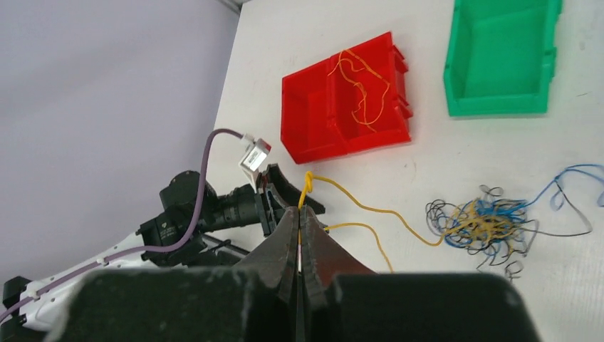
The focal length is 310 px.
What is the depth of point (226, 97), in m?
0.889
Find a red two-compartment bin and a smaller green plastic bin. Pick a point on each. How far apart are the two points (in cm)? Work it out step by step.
Red two-compartment bin: at (347, 114), depth ≈ 56.7 cm
Smaller green plastic bin: at (500, 64), depth ≈ 46.3 cm
Offset across the image ≈ 22.6 cm
Depth offset = 56.7 − 46.3 = 10.4 cm
Straight-line distance = √(offset across the image² + depth offset²) = √(22.6² + 10.4²) = 24.9 cm
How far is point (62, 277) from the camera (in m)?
0.416
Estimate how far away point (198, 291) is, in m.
0.031
